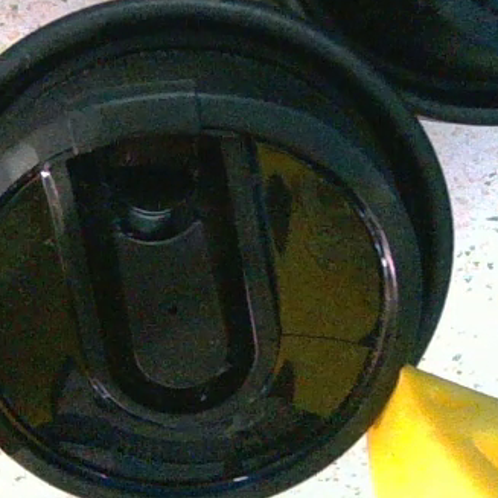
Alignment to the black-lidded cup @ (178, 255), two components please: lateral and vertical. Slide 0.0in to the left and 1.1in up.
